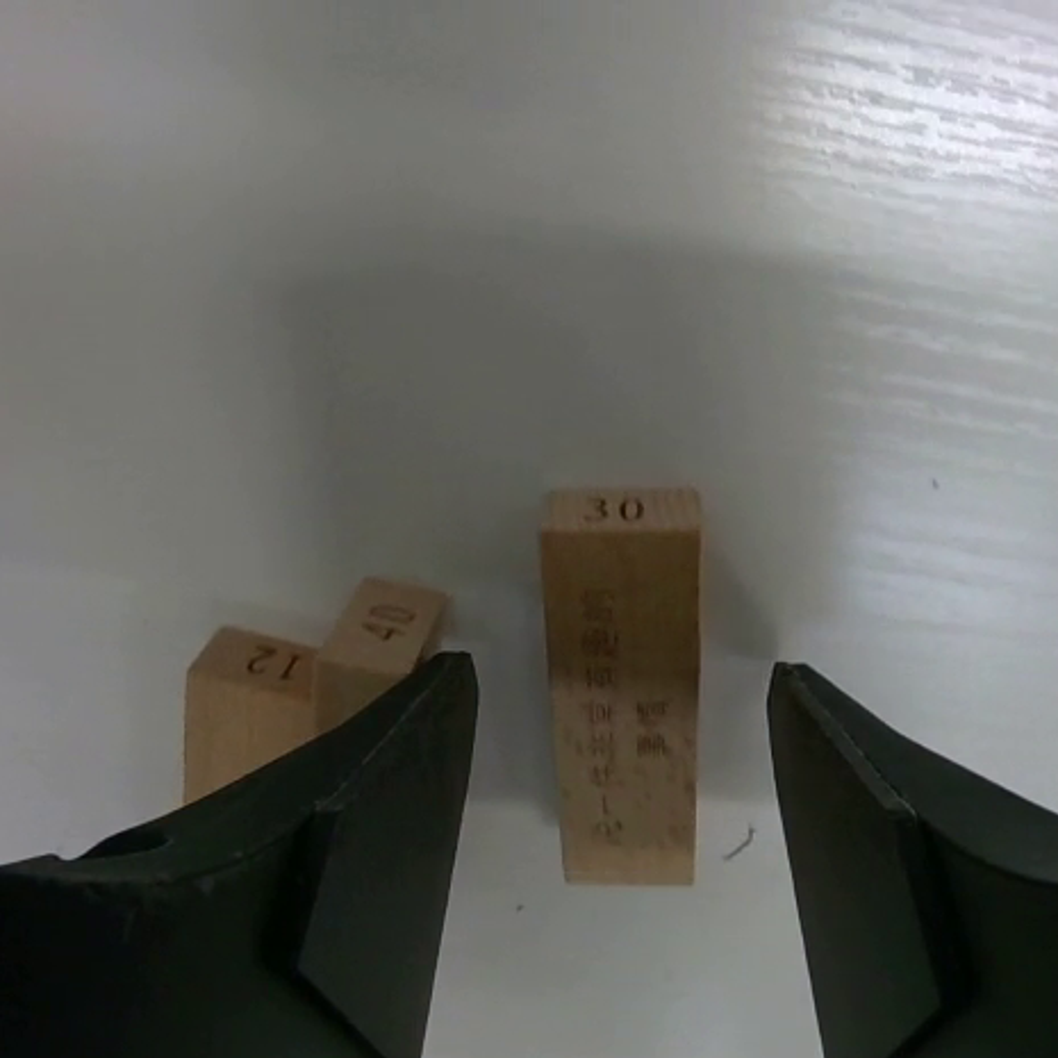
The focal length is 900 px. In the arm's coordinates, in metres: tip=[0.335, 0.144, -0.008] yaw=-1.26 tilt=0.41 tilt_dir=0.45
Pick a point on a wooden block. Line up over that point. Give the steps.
Wooden block: pixel (622, 547)
Spot straight below the gripper: (614, 686)
Offset right in the image ≈ 0.002 m
Offset up in the image ≈ 0.029 m
Image right, in the arm's axes = (cos(yaw), sin(yaw)) = (cos(-1.26), sin(-1.26)) = (0.306, -0.952)
Image up, in the arm's axes = (-sin(yaw), cos(yaw)) = (0.952, 0.306)
Move = offset right × image right + offset up × image up = 0.002 × (0.306, -0.952) + 0.029 × (0.952, 0.306) = (0.028, 0.007) m
Goal = tip + move = (0.335, 0.144) + (0.028, 0.007) = (0.363, 0.151) m
Distance to move = √(0.028² + 0.007²) = 0.029 m
Lined up to begin with (within 0.02 m)? 0.029 ≥ 0.02, so no
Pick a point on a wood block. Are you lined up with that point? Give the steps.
Wood block: pixel (390, 631)
Spot straight below the gripper: (614, 686)
Offset right in the image ≈ -0.035 m
Offset up in the image ≈ 0.011 m
Image right, in the arm's axes = (cos(yaw), sin(yaw)) = (cos(-1.26), sin(-1.26)) = (0.306, -0.952)
Image up, in the arm's axes = (-sin(yaw), cos(yaw)) = (0.952, 0.306)
Move = offset right × image right + offset up × image up = -0.035 × (0.306, -0.952) + 0.011 × (0.952, 0.306) = (0.000, 0.037) m
Goal = tip + move = (0.335, 0.144) + (0.000, 0.037) = (0.335, 0.181) m
Distance to move = √(0.000² + 0.037²) = 0.037 m
Lined up (within 0.02 m)? 0.037 ≥ 0.02, so no
